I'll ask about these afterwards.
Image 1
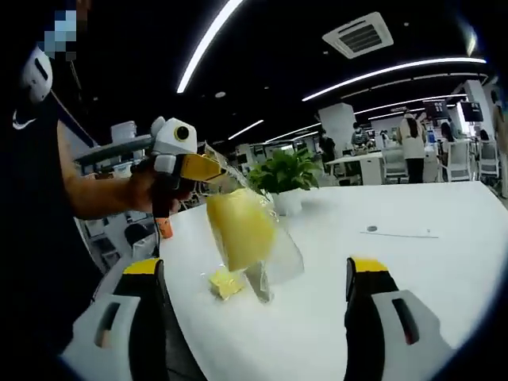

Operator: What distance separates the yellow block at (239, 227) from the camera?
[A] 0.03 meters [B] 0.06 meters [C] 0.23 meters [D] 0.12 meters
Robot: D
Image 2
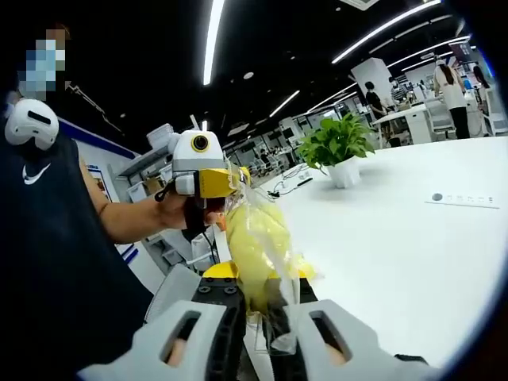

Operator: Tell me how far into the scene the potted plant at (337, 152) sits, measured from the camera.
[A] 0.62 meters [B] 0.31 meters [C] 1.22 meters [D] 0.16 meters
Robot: A
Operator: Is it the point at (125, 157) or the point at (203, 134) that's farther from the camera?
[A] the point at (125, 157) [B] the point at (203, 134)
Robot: A
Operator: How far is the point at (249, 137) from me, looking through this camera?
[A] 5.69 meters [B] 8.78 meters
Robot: A
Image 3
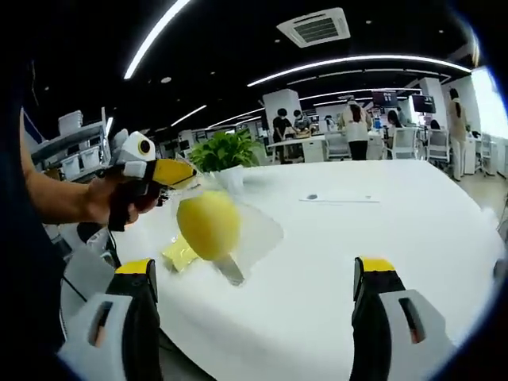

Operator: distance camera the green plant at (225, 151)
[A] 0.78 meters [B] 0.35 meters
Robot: A
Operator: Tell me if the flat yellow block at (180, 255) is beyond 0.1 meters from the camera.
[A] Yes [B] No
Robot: A
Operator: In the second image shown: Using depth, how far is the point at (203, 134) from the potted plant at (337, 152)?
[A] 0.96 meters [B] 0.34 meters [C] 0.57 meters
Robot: C
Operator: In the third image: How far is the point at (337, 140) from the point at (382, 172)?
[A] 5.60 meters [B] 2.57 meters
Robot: B
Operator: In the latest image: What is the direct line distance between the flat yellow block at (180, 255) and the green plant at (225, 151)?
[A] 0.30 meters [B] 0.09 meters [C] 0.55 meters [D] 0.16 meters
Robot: C
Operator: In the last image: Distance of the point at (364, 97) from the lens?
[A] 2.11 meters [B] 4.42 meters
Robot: B
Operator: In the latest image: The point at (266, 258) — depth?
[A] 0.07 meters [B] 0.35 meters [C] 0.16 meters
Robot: B
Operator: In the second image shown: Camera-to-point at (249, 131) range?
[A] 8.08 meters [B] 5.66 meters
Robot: B
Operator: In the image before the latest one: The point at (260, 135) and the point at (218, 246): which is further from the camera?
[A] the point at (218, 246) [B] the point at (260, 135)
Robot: B
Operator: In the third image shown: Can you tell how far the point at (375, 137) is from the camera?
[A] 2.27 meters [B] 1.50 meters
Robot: A
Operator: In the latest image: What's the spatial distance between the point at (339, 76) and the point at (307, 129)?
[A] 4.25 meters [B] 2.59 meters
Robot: B
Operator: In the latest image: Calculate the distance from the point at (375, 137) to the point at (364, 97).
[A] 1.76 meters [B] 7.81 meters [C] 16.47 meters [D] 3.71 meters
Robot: D
